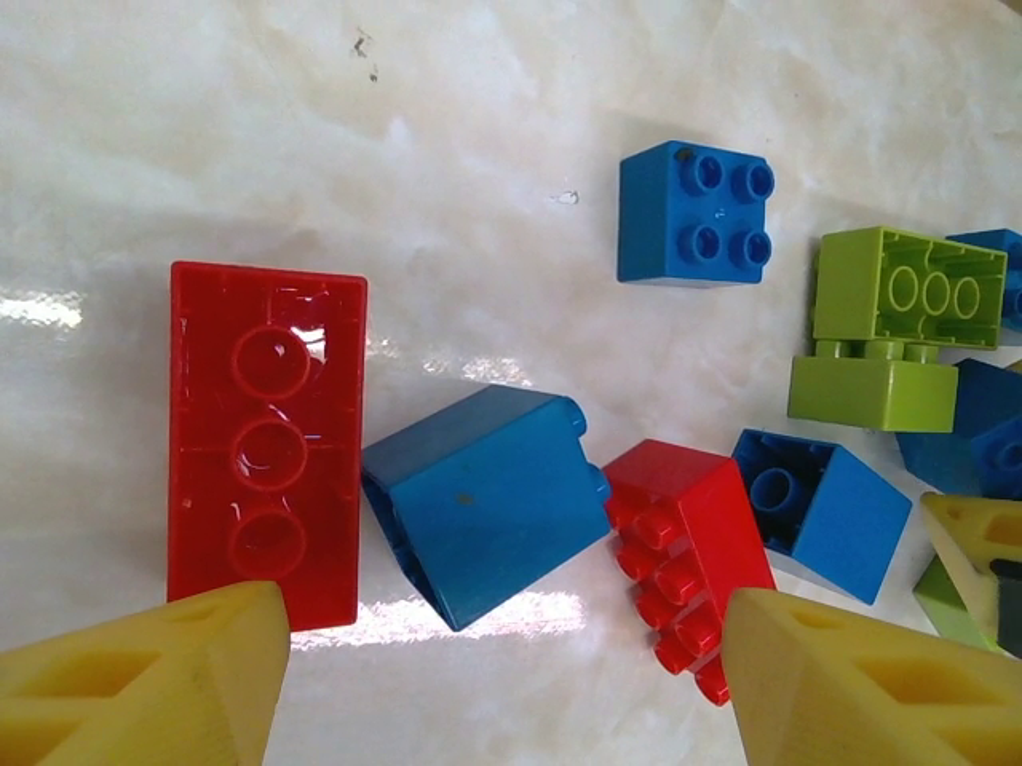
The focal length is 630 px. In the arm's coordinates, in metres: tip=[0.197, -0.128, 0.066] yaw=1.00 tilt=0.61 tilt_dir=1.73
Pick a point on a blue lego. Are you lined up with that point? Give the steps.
Blue lego: pixel (484, 493)
Going straight down, the gripper lands at: (446, 569)
Error right in the image ≈ 0.007 m
Error up in the image ≈ 0.014 m
Image right, in the arm's axes = (cos(yaw), sin(yaw)) = (cos(1.00), sin(1.00)) = (0.540, 0.841)
Image up, in the arm's axes = (-sin(yaw), cos(yaw)) = (-0.841, 0.540)
Move = error right × image right + error up × image up = 0.007 × (0.540, 0.841) + 0.014 × (-0.841, 0.540) = (-0.008, 0.013) m
New position = tip + move = (0.197, -0.128) + (-0.008, 0.013) = (0.189, -0.115) m
Distance to move = √((-0.008)² + 0.013²) = 0.015 m
Lined up (within 0.02 m)? 0.015 < 0.02, so yes
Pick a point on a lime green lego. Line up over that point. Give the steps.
Lime green lego: pixel (888, 283)
Going straight down, the gripper lands at: (446, 569)
Error right in the image ≈ 0.137 m
Error up in the image ≈ 0.061 m
Image right, in the arm's axes = (cos(yaw), sin(yaw)) = (cos(1.00), sin(1.00)) = (0.540, 0.841)
Image up, in the arm's axes = (-sin(yaw), cos(yaw)) = (-0.841, 0.540)
Move = error right × image right + error up × image up = 0.137 × (0.540, 0.841) + 0.061 × (-0.841, 0.540) = (0.023, 0.148) m
New position = tip + move = (0.197, -0.128) + (0.023, 0.148) = (0.220, 0.020) m
Distance to move = √(0.023² + 0.148²) = 0.150 m
Lined up before moving (within 0.02 m)? 0.150 ≥ 0.02, so no
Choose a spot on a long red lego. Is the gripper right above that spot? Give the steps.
Long red lego: pixel (267, 342)
Going straight down, the gripper lands at: (446, 569)
Error right in the image ≈ -0.029 m
Error up in the image ≈ 0.042 m
Image right, in the arm's axes = (cos(yaw), sin(yaw)) = (cos(1.00), sin(1.00)) = (0.540, 0.841)
Image up, in the arm's axes = (-sin(yaw), cos(yaw)) = (-0.841, 0.540)
Move = error right × image right + error up × image up = -0.029 × (0.540, 0.841) + 0.042 × (-0.841, 0.540) = (-0.051, -0.002) m
New position = tip + move = (0.197, -0.128) + (-0.051, -0.002) = (0.146, -0.130) m
Distance to move = √((-0.051)² + (-0.002)²) = 0.051 m
Lined up (within 0.02 m)? 0.051 ≥ 0.02, so no
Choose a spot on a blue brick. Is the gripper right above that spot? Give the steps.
Blue brick: pixel (693, 200)
Going straight down, the gripper lands at: (446, 569)
Error right in the image ≈ 0.066 m
Error up in the image ≈ 0.076 m
Image right, in the arm's axes = (cos(yaw), sin(yaw)) = (cos(1.00), sin(1.00)) = (0.540, 0.841)
Image up, in the arm's axes = (-sin(yaw), cos(yaw)) = (-0.841, 0.540)
Move = error right × image right + error up × image up = 0.066 × (0.540, 0.841) + 0.076 × (-0.841, 0.540) = (-0.028, 0.097) m
New position = tip + move = (0.197, -0.128) + (-0.028, 0.097) = (0.169, -0.031) m
Distance to move = √((-0.028)² + 0.097²) = 0.101 m
Lined up (within 0.02 m)? 0.101 ≥ 0.02, so no
